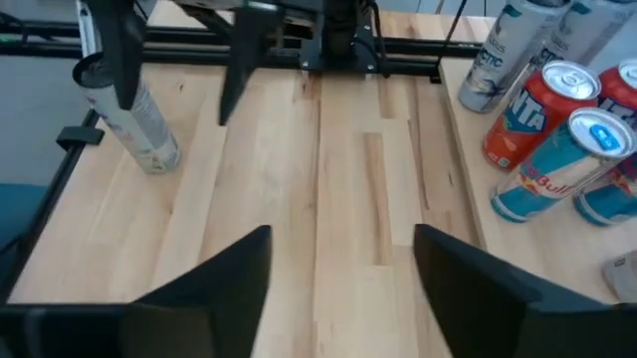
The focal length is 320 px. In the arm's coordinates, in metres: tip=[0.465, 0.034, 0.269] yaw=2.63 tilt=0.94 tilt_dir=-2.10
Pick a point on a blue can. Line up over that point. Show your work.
Blue can: pixel (589, 143)
Going straight down, the gripper lands at: (319, 341)
Error right in the image ≈ 0.213 m
Error up in the image ≈ 0.123 m
Image right, in the arm's axes = (cos(yaw), sin(yaw)) = (cos(2.63), sin(2.63)) = (-0.872, 0.490)
Image up, in the arm's axes = (-sin(yaw), cos(yaw)) = (-0.490, -0.872)
Move = error right * image right + error up * image up = 0.213 * (-0.872, 0.490) + 0.123 * (-0.490, -0.872) = (-0.246, -0.003) m
Goal = tip + move = (0.465, 0.034) + (-0.246, -0.003) = (0.219, 0.031) m
Distance to move = sqrt((-0.246)^2 + (-0.003)^2) = 0.246 m
Lined up before the move (within 0.02 m)? 0.246 >= 0.02, so no
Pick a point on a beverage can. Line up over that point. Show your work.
Beverage can: pixel (560, 89)
Going straight down, the gripper lands at: (319, 341)
Error right in the image ≈ 0.226 m
Error up in the image ≈ 0.197 m
Image right, in the arm's axes = (cos(yaw), sin(yaw)) = (cos(2.63), sin(2.63)) = (-0.872, 0.490)
Image up, in the arm's axes = (-sin(yaw), cos(yaw)) = (-0.490, -0.872)
Move = error right * image right + error up * image up = 0.226 * (-0.872, 0.490) + 0.197 * (-0.490, -0.872) = (-0.294, -0.061) m
Goal = tip + move = (0.465, 0.034) + (-0.294, -0.061) = (0.171, -0.027) m
Distance to move = sqrt((-0.294)^2 + (-0.061)^2) = 0.300 m
Lined up before the move (within 0.02 m)? 0.300 >= 0.02, so no
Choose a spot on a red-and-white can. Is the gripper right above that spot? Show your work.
Red-and-white can: pixel (618, 95)
Going straight down, the gripper lands at: (319, 341)
Error right in the image ≈ 0.296 m
Error up in the image ≈ 0.203 m
Image right, in the arm's axes = (cos(yaw), sin(yaw)) = (cos(2.63), sin(2.63)) = (-0.872, 0.490)
Image up, in the arm's axes = (-sin(yaw), cos(yaw)) = (-0.490, -0.872)
Move = error right * image right + error up * image up = 0.296 * (-0.872, 0.490) + 0.203 * (-0.490, -0.872) = (-0.358, -0.032) m
Goal = tip + move = (0.465, 0.034) + (-0.358, -0.032) = (0.107, 0.002) m
Distance to move = sqrt((-0.358)^2 + (-0.032)^2) = 0.359 m
Lined up (within 0.02 m)? 0.359 >= 0.02, so no
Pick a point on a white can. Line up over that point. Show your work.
White can: pixel (137, 124)
Going straight down, the gripper lands at: (319, 341)
Error right in the image ≈ -0.203 m
Error up in the image ≈ 0.202 m
Image right, in the arm's axes = (cos(yaw), sin(yaw)) = (cos(2.63), sin(2.63)) = (-0.872, 0.490)
Image up, in the arm's axes = (-sin(yaw), cos(yaw)) = (-0.490, -0.872)
Move = error right * image right + error up * image up = -0.203 * (-0.872, 0.490) + 0.202 * (-0.490, -0.872) = (0.078, -0.276) m
Goal = tip + move = (0.465, 0.034) + (0.078, -0.276) = (0.543, -0.242) m
Distance to move = sqrt(0.078^2 + (-0.276)^2) = 0.287 m
Lined up before the move (within 0.02 m)? 0.287 >= 0.02, so no
